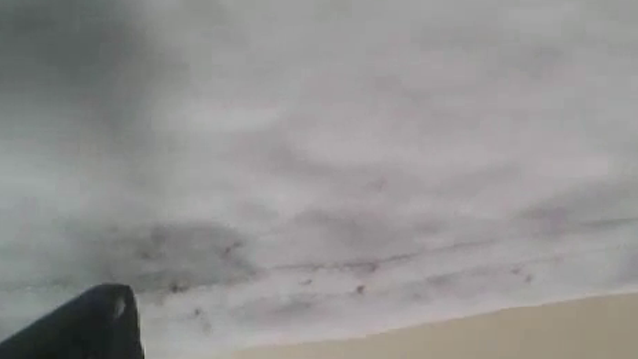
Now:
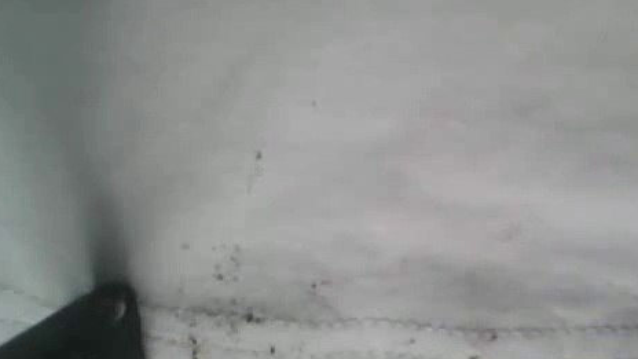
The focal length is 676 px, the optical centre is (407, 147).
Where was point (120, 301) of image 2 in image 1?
on the gripper
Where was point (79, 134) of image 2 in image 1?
out of view
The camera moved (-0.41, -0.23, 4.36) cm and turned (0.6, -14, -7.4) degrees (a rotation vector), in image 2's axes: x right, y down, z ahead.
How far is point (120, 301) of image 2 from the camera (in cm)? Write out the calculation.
Same point in image 1: it moves with the camera, so can't triangulate
Estimated depth ≈ 11.1 cm
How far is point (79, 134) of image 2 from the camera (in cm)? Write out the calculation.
Same point in image 1: out of view, so can't triangulate
Estimated depth ≈ 10.3 cm
